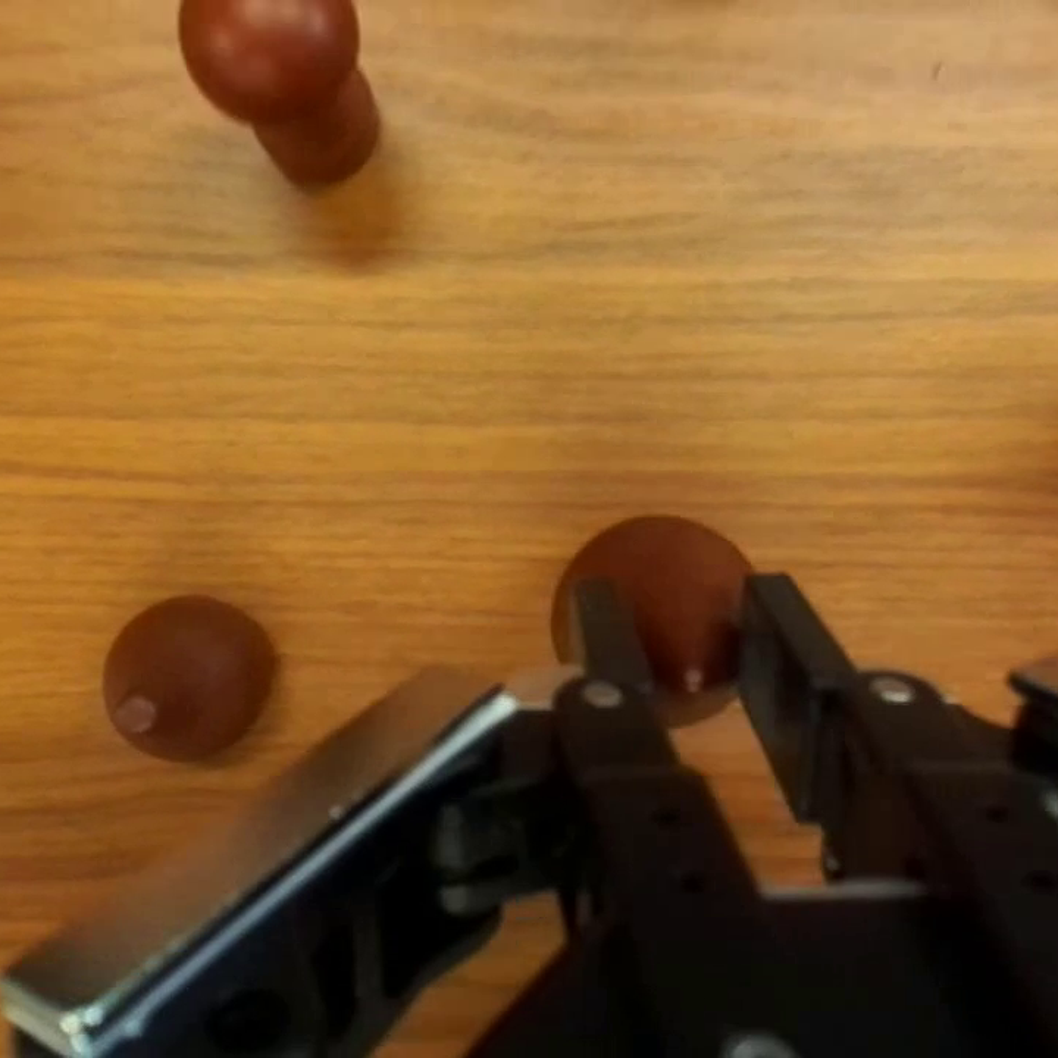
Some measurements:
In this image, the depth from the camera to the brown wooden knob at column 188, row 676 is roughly 0.21 m.
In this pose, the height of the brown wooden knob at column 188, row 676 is 0.04 m.
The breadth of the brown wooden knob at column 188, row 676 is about 0.03 m.
